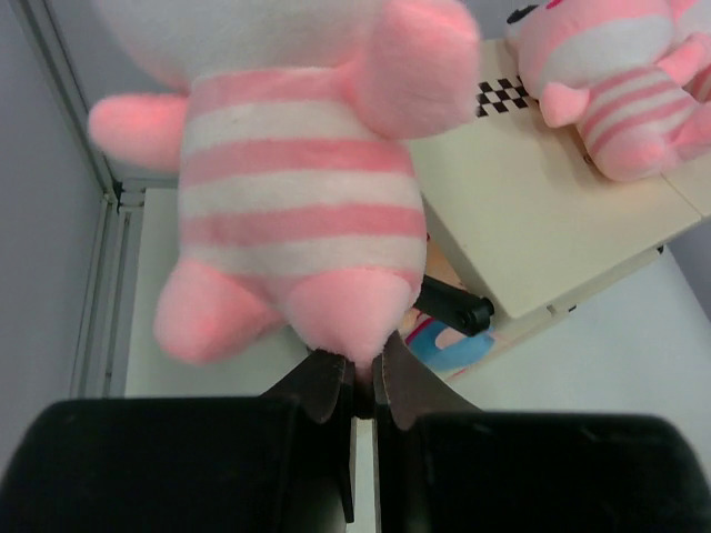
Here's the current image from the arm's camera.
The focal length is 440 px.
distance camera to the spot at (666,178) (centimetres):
37.5
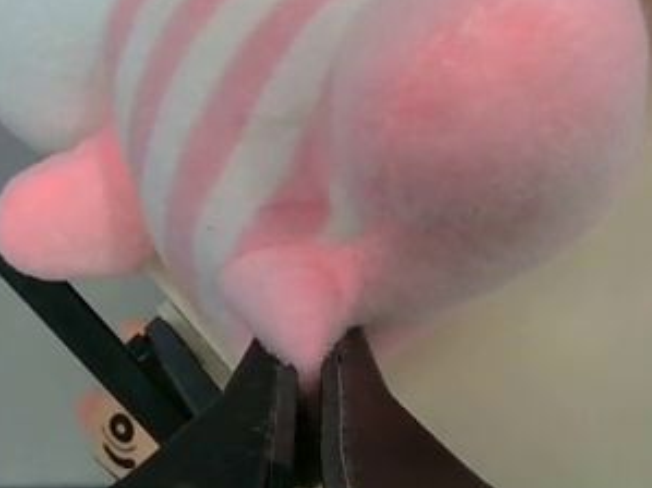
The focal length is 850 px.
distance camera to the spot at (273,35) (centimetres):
13.0
